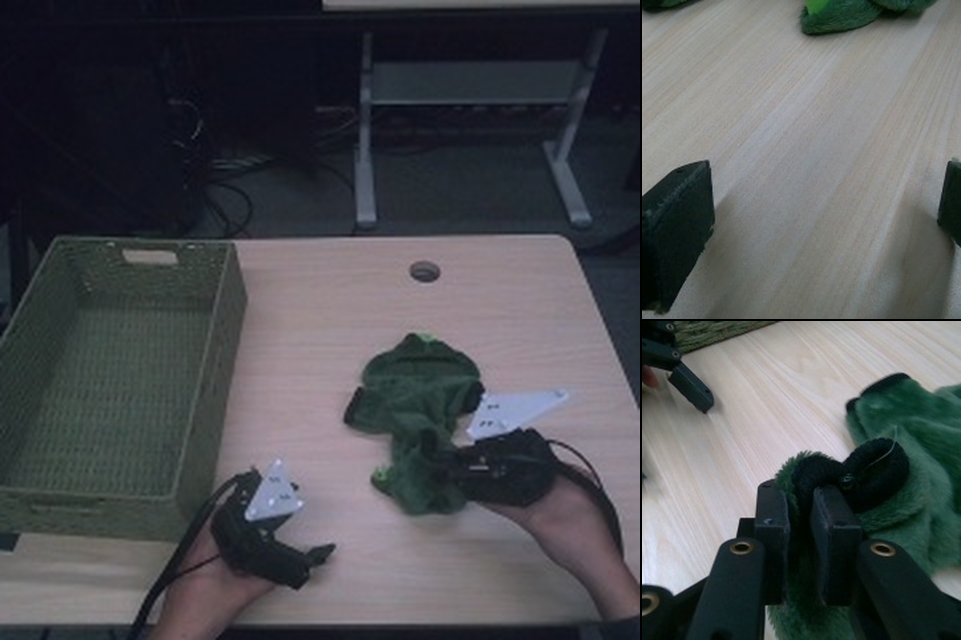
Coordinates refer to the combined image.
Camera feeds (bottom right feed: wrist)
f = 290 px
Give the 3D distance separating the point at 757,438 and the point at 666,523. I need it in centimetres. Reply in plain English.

The segment joining the point at 757,438 and the point at 666,523 has a length of 9.4 centimetres.

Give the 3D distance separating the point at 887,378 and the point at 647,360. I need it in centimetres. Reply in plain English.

The segment joining the point at 887,378 and the point at 647,360 has a length of 17.6 centimetres.

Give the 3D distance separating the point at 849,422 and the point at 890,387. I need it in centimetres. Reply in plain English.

The segment joining the point at 849,422 and the point at 890,387 has a length of 3.6 centimetres.

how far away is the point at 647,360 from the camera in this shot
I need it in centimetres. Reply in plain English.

The range from the camera to the point at 647,360 is 20.7 centimetres.

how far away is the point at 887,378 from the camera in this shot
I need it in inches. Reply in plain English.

The point at 887,378 lies at roughly 8.1 inches from the camera.

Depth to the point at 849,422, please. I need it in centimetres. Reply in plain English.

Looking through the camera, the point at 849,422 is about 22.3 centimetres away.

